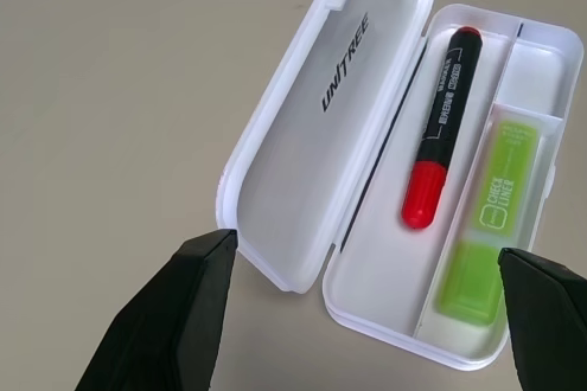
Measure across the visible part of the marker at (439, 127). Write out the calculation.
Physical size ≈ 1.6 cm
Opposite edges: (427, 124), (457, 132)
Size in the image = √((457 - 427)² + (132 - 124)²) = 31 px
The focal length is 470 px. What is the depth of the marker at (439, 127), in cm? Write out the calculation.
Depth = focal length × physical size / size in the image = 470 × 1.6 / 31 = 24.3 cm
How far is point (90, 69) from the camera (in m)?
0.30
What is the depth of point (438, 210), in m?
0.24
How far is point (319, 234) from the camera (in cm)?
22.3
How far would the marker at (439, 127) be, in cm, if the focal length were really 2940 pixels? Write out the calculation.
Depth = focal length × physical size / size in the image = 2940 × 1.6 / 31 = 151.7 cm
